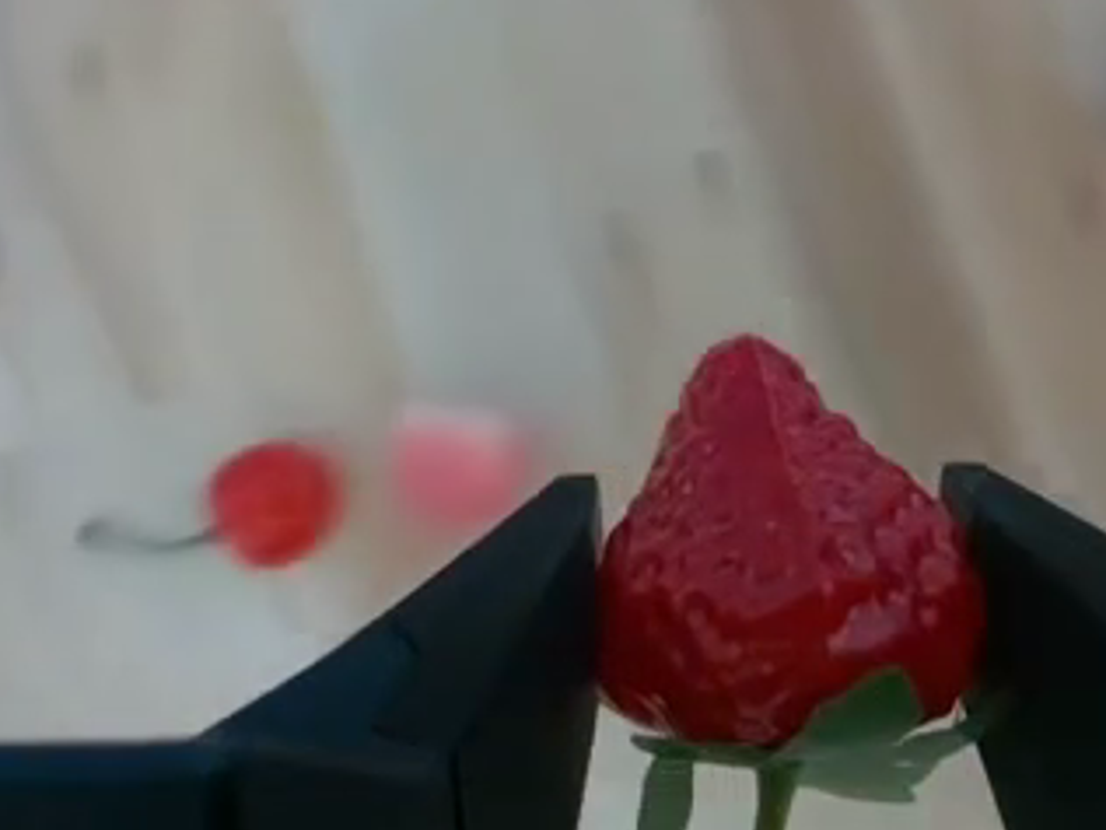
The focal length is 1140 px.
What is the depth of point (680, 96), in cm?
26.7
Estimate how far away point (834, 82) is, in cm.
27.2
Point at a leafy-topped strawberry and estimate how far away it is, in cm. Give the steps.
Position in the image: (785, 579)
Edge pixels: (603, 637), (981, 637)
Size in the image = 981 - 603 = 378 px
Actual size ≈ 2.9 cm
Depth = focal length · actual size / size in the image = 1140 · 2.9 / 378 = 8.7 cm
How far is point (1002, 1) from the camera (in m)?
0.279
